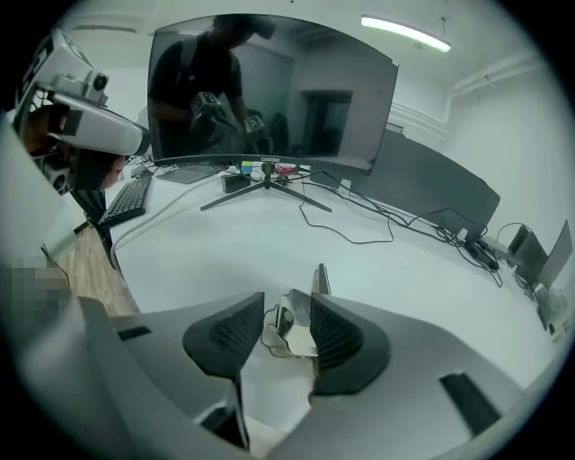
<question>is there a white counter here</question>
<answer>yep</answer>
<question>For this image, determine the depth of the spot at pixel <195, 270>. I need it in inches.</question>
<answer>6.6</answer>
